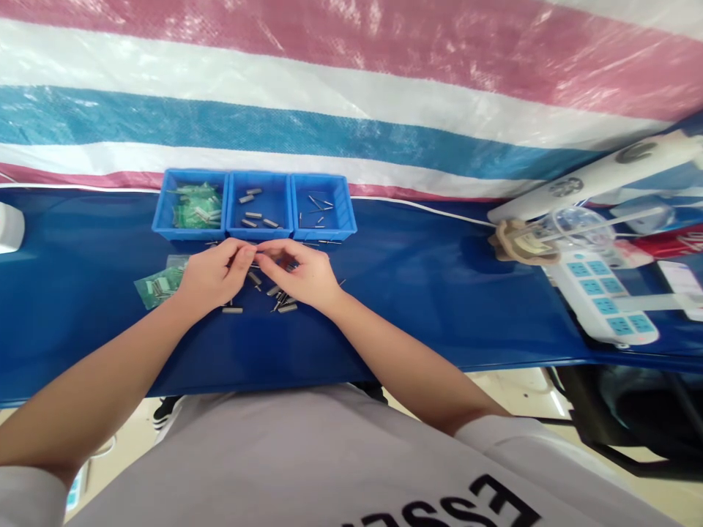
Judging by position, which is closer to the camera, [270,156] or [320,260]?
[320,260]

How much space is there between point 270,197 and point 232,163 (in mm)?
92

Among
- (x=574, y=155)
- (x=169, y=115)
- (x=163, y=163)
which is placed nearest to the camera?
(x=169, y=115)

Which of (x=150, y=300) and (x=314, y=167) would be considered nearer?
(x=150, y=300)

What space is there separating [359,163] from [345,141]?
2.50 inches

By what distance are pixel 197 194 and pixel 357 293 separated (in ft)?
1.75

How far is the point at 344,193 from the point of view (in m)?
0.40

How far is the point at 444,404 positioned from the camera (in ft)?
0.97

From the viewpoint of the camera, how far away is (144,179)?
0.30 metres

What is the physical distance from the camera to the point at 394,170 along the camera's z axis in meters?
0.43

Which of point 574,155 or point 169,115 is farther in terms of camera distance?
point 574,155

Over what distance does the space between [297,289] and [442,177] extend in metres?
0.37

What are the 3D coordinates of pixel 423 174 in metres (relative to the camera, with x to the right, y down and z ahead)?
(0.116, -0.205, 0.449)

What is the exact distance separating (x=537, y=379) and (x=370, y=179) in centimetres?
154.7

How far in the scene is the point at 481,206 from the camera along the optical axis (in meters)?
0.60

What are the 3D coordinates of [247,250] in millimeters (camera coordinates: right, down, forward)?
(-118, -19, 242)

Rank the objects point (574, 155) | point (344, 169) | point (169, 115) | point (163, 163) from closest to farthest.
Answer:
point (169, 115), point (163, 163), point (344, 169), point (574, 155)

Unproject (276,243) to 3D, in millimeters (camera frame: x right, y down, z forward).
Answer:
(-90, -31, 263)

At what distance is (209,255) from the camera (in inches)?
9.00

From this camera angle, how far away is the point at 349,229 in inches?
14.49

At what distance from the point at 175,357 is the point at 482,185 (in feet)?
2.05

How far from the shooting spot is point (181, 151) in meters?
0.28

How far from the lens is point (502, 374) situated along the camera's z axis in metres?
1.32
